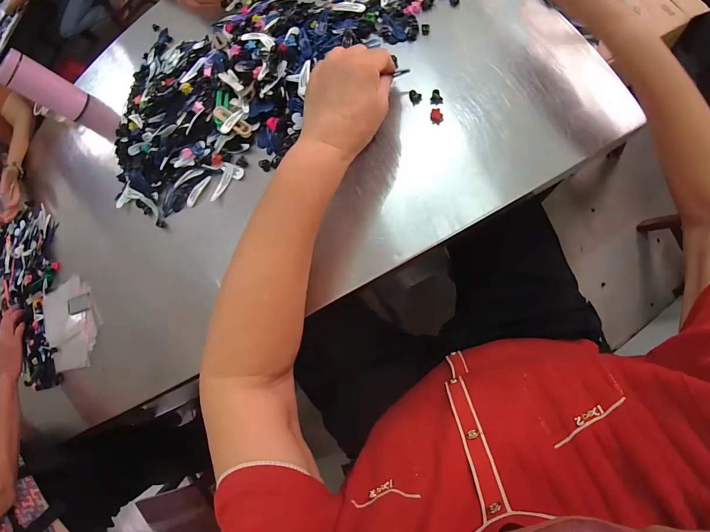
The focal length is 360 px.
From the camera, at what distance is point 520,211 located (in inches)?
18.35

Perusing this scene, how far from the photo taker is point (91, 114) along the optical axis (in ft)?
1.74

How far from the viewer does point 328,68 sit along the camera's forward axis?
0.29 metres

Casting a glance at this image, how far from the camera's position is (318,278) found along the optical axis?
0.38m

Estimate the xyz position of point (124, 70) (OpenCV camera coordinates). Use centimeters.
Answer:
(-43.8, -35.2, 50.1)

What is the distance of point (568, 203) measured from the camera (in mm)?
1076

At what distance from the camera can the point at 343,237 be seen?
37.2 centimetres

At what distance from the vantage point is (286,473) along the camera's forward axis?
232mm

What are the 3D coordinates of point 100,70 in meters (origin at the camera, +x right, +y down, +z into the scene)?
(-0.554, -0.401, 0.545)

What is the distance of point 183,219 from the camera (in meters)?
0.43

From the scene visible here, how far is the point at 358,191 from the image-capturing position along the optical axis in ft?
1.23

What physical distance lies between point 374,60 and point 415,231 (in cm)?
17.0

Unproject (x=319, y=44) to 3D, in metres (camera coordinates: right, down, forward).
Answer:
(-0.047, -0.264, 0.376)
